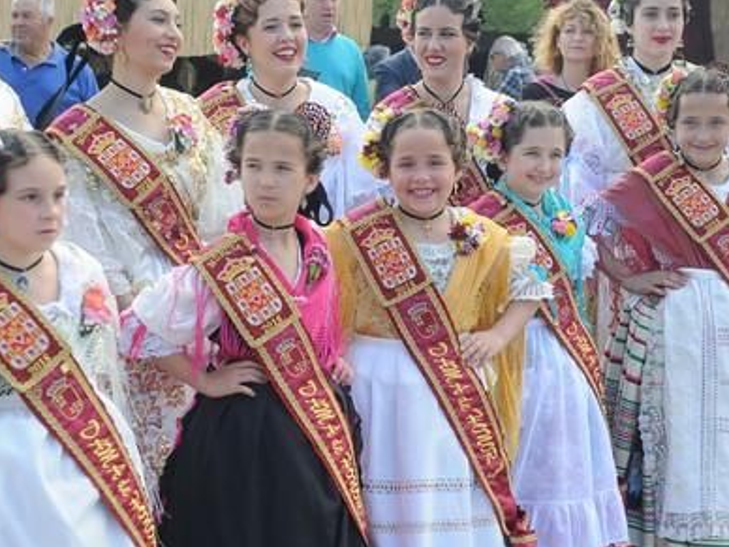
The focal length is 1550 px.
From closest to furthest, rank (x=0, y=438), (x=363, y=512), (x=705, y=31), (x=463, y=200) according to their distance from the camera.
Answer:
1. (x=0, y=438)
2. (x=363, y=512)
3. (x=463, y=200)
4. (x=705, y=31)

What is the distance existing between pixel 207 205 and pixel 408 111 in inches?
25.7

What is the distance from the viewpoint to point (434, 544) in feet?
13.0

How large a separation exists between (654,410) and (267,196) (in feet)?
4.99

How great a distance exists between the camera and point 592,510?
434 cm

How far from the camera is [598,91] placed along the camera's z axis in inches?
198

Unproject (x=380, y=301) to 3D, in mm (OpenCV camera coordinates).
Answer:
(41, 73, 4021)

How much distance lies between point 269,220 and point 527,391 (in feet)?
3.25

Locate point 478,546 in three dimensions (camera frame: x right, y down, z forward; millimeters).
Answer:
(296, 709, 4054)

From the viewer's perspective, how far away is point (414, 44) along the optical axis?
5.09m

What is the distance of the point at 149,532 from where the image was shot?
3378 millimetres

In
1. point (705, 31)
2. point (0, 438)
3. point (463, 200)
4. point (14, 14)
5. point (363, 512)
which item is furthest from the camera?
point (705, 31)

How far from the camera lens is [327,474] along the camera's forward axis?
3712 millimetres

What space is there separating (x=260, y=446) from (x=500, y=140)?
4.23 feet

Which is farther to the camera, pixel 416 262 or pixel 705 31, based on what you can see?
pixel 705 31

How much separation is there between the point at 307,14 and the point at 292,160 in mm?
2865

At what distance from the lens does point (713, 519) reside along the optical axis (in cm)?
453

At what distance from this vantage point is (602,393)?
465 cm

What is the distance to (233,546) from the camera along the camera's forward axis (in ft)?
11.9

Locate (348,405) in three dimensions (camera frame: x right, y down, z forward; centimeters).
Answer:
(-4, 33, 388)

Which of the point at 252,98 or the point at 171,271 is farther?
the point at 252,98

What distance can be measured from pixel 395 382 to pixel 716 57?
1069cm
